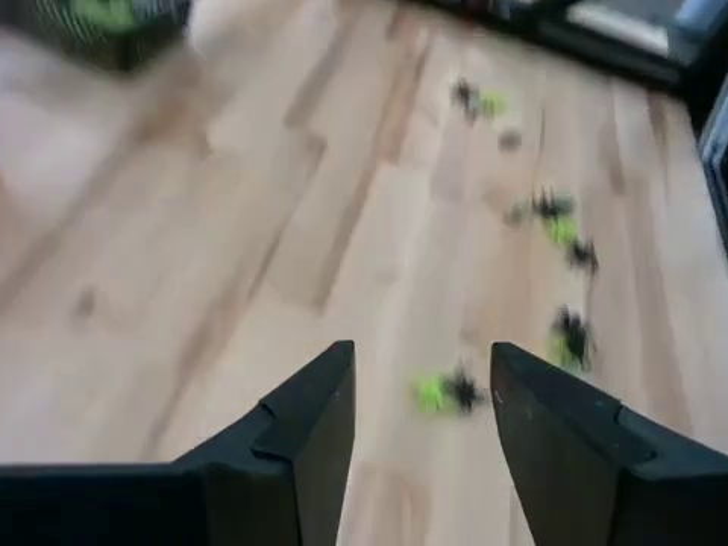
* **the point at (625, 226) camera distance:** 41 cm
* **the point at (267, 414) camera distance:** 7 cm
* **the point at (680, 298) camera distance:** 38 cm
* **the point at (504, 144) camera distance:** 45 cm
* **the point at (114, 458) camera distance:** 24 cm
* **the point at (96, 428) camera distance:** 24 cm
